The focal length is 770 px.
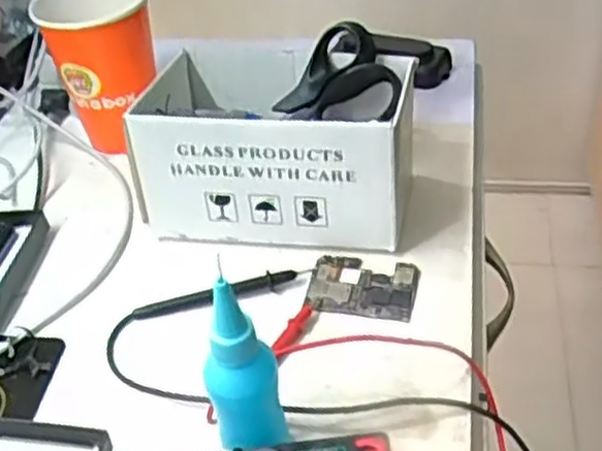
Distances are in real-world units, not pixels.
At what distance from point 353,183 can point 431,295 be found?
0.085 m

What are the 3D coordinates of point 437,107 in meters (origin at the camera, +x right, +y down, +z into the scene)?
(0.114, -0.098, 0.641)

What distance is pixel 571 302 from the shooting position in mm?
1423

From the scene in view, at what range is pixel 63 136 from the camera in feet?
2.178

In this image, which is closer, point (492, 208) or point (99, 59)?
point (99, 59)

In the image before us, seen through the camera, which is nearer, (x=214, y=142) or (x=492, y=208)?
(x=214, y=142)

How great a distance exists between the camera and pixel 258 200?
510mm

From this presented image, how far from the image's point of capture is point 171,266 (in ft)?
1.833

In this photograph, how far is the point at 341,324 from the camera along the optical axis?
0.476m

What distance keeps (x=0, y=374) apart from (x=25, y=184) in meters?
0.190

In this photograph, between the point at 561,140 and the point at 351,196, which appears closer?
the point at 351,196

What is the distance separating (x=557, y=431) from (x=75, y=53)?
0.916 m

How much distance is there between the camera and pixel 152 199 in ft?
1.768

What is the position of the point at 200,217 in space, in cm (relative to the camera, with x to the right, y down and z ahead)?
(-6.9, -0.6, 53.0)

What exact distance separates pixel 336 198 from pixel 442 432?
0.528ft

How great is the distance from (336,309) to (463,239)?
104mm

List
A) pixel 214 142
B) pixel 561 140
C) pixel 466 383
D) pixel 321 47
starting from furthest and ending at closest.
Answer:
pixel 561 140 > pixel 321 47 > pixel 214 142 > pixel 466 383

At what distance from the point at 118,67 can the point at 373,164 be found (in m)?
0.226

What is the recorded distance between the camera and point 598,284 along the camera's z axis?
148.1 cm

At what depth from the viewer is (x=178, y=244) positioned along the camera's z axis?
1.802ft

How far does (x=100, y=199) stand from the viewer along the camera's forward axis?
58.5 centimetres

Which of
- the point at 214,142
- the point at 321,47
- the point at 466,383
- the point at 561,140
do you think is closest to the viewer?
the point at 466,383

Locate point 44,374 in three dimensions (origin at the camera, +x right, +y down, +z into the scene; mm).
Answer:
(-154, 89, 467)
